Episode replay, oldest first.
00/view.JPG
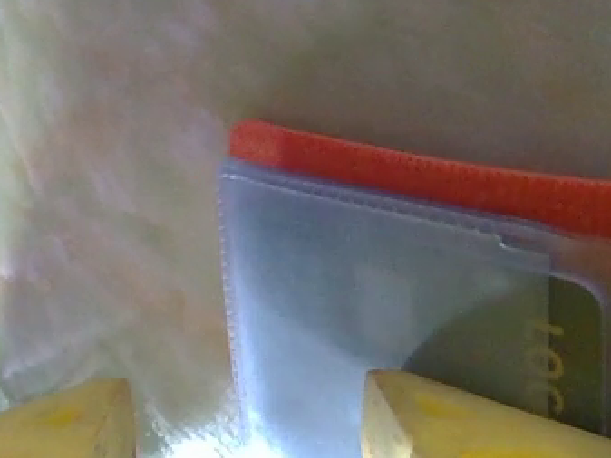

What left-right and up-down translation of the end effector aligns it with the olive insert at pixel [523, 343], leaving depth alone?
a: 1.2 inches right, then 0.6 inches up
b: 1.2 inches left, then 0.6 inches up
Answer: a
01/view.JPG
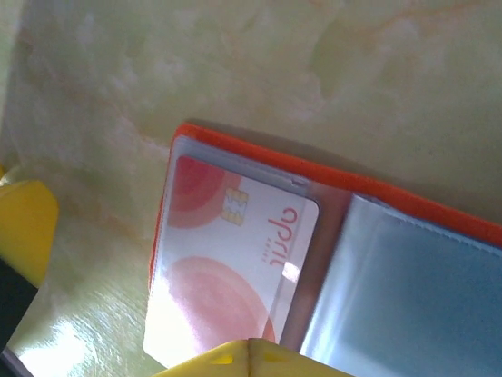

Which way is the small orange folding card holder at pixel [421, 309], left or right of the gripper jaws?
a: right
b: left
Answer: a
